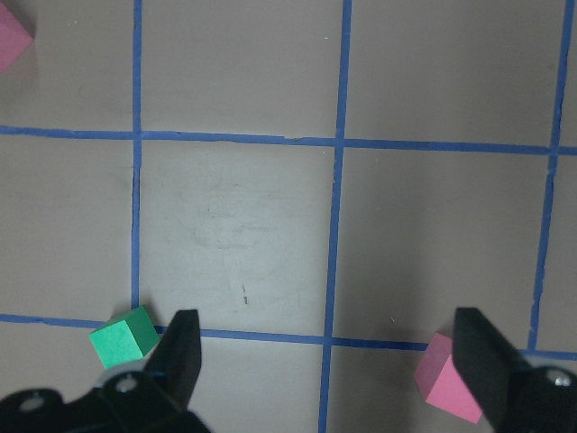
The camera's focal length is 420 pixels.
Along the camera's viewing axis, point [517, 161] is nineteen inches out.
The camera sees point [73, 348] at a depth of twenty-one inches.
The range from the camera to point [420, 183] is nineteen inches.
